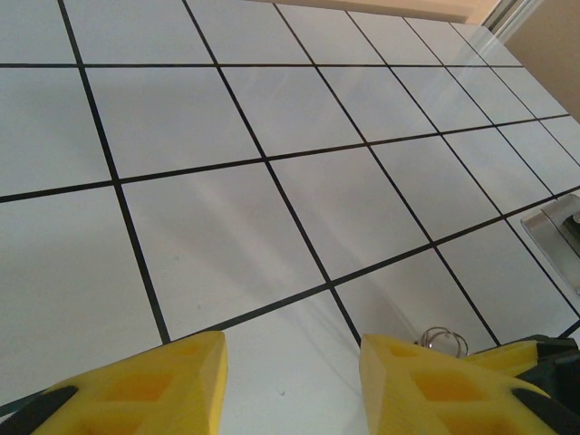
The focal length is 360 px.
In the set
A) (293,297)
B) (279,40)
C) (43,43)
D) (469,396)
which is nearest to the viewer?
(469,396)

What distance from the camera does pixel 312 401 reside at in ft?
0.60

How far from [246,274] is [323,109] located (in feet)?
0.57

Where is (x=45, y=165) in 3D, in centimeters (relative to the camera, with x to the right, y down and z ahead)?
(-13.6, -3.0, 19.9)

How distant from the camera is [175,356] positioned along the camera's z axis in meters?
0.08

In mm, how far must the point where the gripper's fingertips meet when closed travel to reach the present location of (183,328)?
104

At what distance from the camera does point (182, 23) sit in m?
0.31

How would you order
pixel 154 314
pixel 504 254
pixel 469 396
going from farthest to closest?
1. pixel 504 254
2. pixel 154 314
3. pixel 469 396

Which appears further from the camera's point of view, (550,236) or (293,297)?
(293,297)

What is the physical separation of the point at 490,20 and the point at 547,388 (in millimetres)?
679

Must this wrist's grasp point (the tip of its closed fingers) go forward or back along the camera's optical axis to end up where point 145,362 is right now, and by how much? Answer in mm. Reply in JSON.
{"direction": "back", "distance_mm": 20}

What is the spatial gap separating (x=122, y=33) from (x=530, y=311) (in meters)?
0.38

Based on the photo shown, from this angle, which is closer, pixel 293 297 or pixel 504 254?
pixel 293 297

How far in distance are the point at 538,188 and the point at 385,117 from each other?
0.597 ft

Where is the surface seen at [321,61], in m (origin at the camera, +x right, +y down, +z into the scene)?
(0.032, -0.156, 0.351)

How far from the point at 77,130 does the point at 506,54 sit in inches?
23.39

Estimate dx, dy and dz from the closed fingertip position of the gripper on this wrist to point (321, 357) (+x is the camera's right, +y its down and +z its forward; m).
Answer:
(0.017, 0.041, 0.102)

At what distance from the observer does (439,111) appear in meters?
0.38

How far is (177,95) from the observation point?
26.1cm

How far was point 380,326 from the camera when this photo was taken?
21.8 centimetres

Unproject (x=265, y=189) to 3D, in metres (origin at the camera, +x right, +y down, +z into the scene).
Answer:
(-0.015, -0.020, 0.244)

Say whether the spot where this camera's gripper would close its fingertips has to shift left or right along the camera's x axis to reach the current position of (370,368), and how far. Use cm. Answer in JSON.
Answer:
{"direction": "right", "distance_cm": 1.8}

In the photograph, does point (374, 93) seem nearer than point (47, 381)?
No

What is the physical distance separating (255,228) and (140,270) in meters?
0.07

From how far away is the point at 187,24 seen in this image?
1.009ft

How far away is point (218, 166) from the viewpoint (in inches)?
9.47

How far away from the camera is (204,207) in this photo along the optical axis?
220 millimetres
